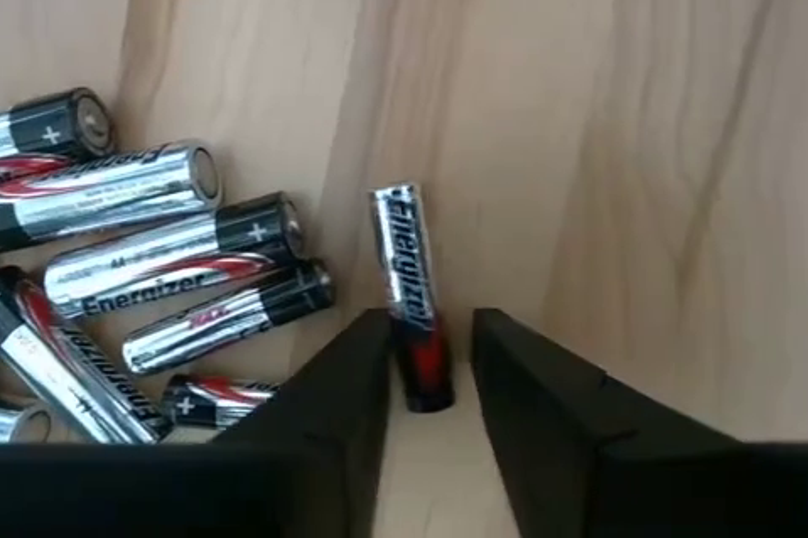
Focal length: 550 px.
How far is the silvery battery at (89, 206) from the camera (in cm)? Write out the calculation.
Real size ≈ 1.2 cm
Edge pixels: (81, 164), (94, 229)
Size in pixels = √((94 − 81)² + (229 − 164)²) = 66 px
Distance from the camera = focal length × real size ÷ size in pixels = 550 × 1.2 ÷ 66 = 10.0 cm
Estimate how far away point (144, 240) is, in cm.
10.0
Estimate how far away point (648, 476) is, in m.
0.048
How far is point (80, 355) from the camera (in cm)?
10.6
